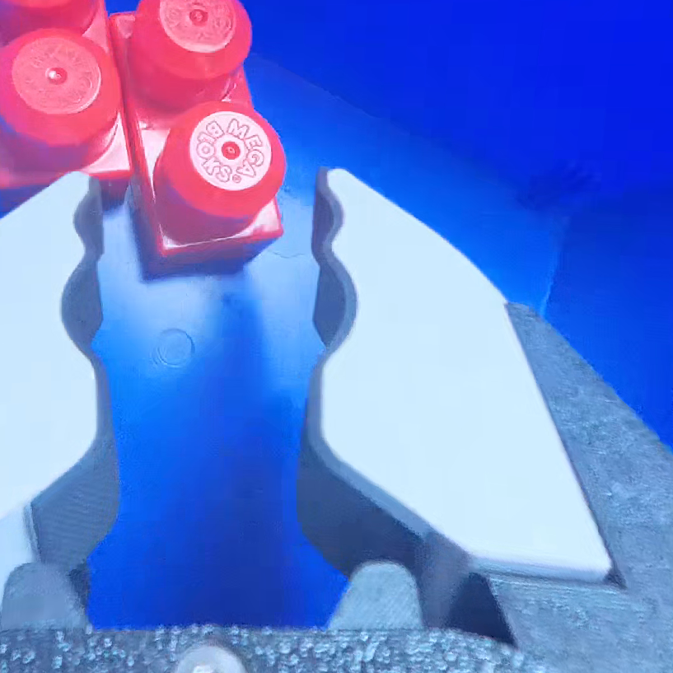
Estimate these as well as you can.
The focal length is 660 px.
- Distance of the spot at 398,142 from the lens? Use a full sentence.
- From the lens, the spot at 398,142 is about 0.20 meters away.
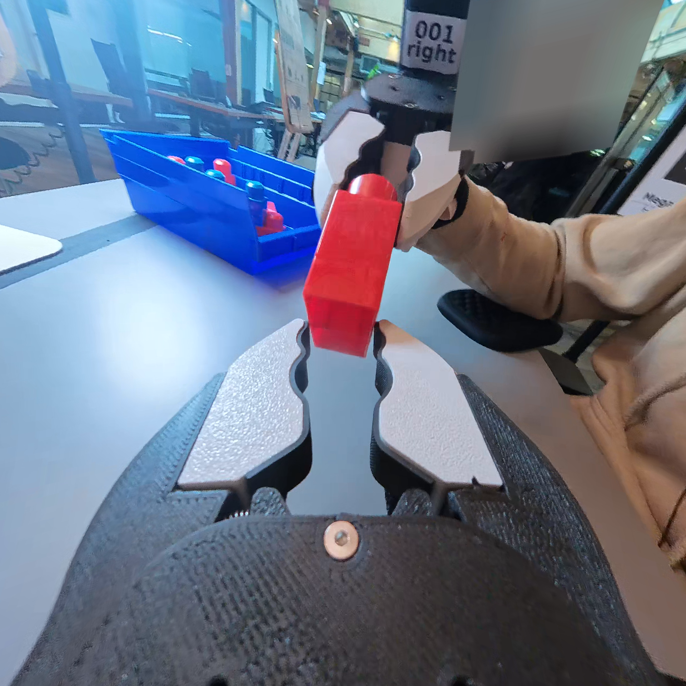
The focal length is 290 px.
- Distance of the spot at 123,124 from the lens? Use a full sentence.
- From the lens, the spot at 123,124 is about 3.06 meters away.
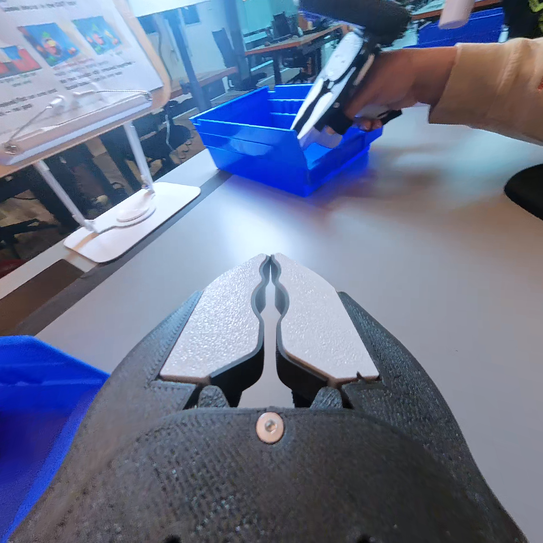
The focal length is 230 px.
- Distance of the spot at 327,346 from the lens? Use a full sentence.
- From the lens, the spot at 327,346 is about 0.07 meters away.
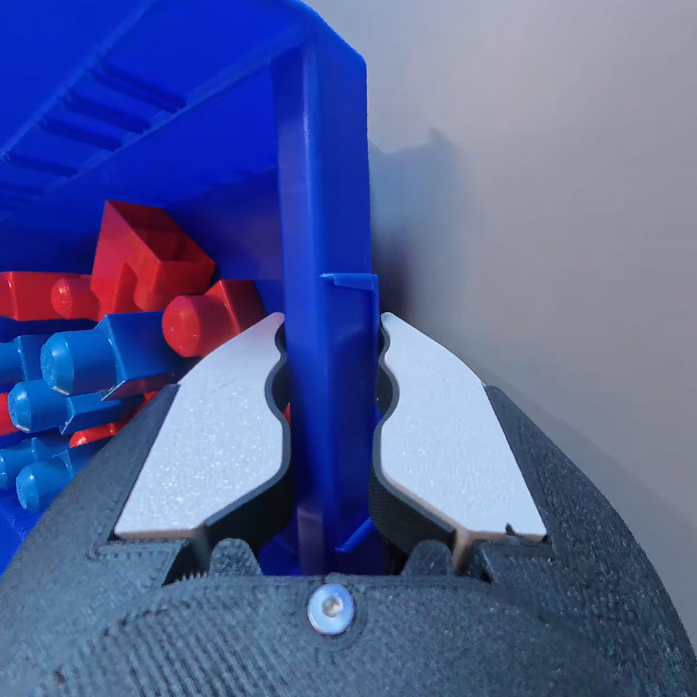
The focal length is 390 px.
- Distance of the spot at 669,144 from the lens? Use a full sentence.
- From the lens, the spot at 669,144 is about 0.10 meters away.
